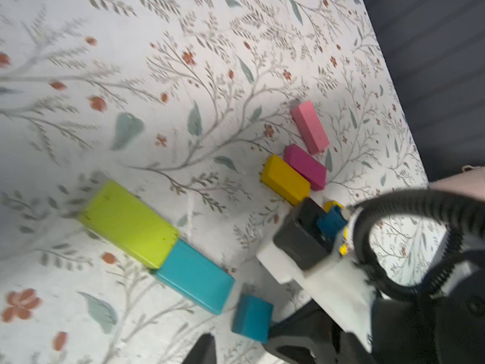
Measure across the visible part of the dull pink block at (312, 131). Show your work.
Physical size: about 6.0 cm
Opposite edges: (300, 105), (321, 151)
Size in the image = sqrt((321 - 300)^2 + (151 - 105)^2) = 51 px
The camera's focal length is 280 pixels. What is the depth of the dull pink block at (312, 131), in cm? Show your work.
Depth = focal length * physical size / size in the image = 280 * 6.0 / 51 = 32.9 cm
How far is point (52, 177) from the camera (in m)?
0.179
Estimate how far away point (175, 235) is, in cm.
20.9
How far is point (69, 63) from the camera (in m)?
0.199
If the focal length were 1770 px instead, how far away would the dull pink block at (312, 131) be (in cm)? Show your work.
Depth = focal length * physical size / size in the image = 1770 * 6.0 / 51 = 208.2 cm
